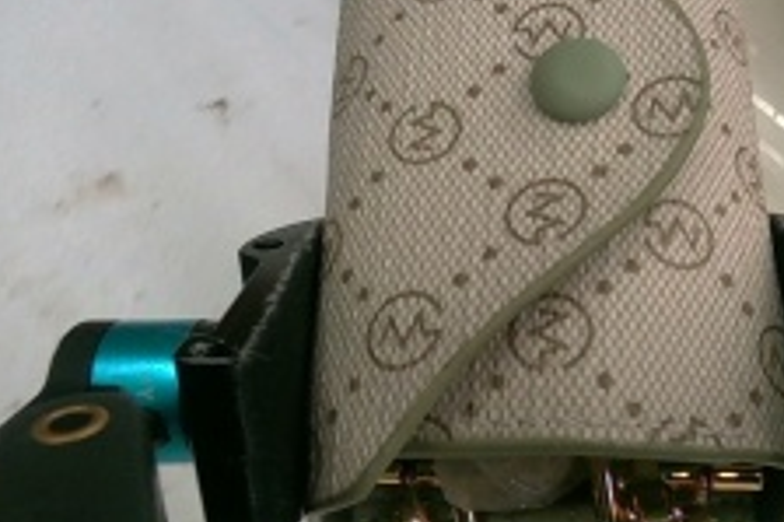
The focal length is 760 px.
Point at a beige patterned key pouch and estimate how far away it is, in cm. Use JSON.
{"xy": [554, 394], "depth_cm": 8.7}
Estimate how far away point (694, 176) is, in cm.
9.5
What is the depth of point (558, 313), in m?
0.090
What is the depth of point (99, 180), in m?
0.257
